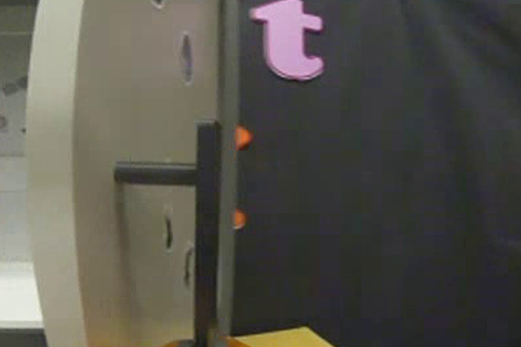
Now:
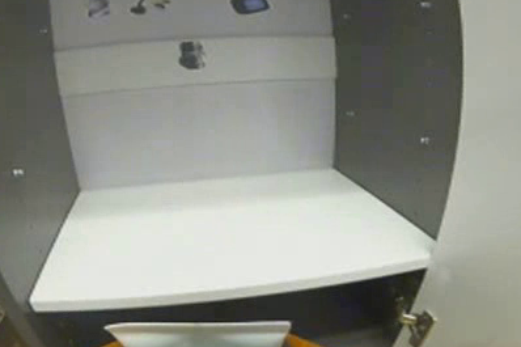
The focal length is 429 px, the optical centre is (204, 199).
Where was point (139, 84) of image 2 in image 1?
[17, 188]
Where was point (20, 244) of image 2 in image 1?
out of view
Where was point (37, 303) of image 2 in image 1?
out of view
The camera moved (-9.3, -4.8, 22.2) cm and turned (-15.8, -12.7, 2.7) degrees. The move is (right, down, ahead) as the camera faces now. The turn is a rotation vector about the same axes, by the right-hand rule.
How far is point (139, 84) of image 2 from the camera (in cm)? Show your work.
Match in image 1: (17, 188)
Lens distortion: too large to triangulate
Estimated depth ≈ 55.1 cm
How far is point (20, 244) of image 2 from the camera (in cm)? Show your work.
Match in image 1: out of view, so can't triangulate
Estimated depth ≈ 34.2 cm
